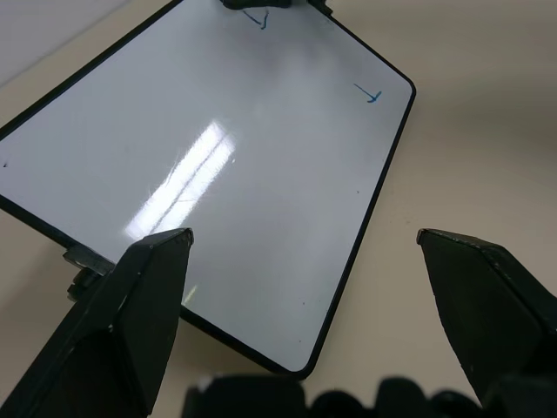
* **the surface at (168,166) camera depth:** 0.18 m
* **camera depth of the surface at (338,52):** 0.28 m
* **the surface at (521,166) depth estimate:** 0.26 m
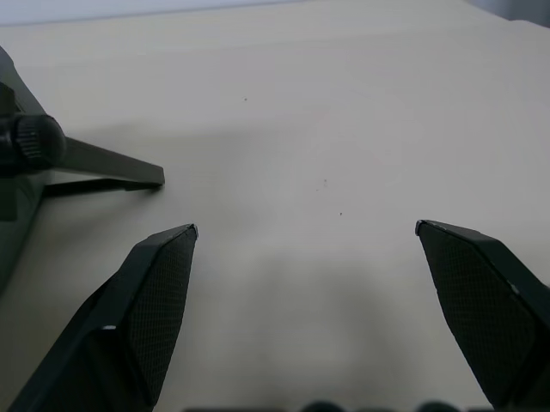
* **the surface at (284,355) camera depth:** 0.12 m
* **camera depth of the surface at (485,357):** 0.07 m
* **the surface at (281,263) depth estimate:** 0.15 m
